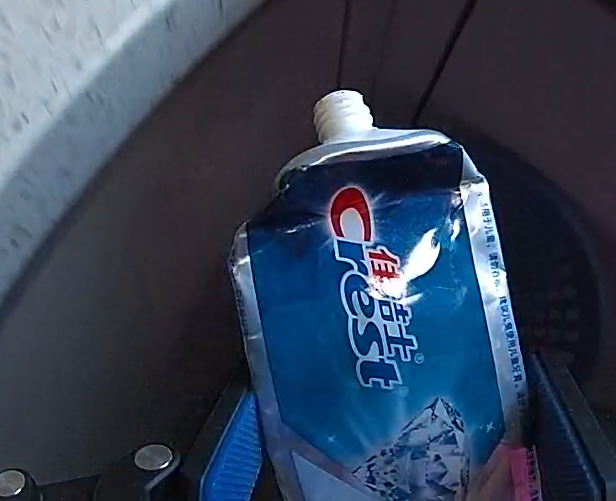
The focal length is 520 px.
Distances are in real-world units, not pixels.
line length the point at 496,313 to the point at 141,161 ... 0.141 meters
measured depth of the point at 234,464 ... 0.082 meters
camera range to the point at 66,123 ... 0.104 meters
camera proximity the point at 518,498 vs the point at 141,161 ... the point at 518,498
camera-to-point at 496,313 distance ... 0.091 meters
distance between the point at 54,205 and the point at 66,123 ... 0.025 meters
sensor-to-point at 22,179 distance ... 0.102 meters
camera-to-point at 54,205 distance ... 0.120 meters
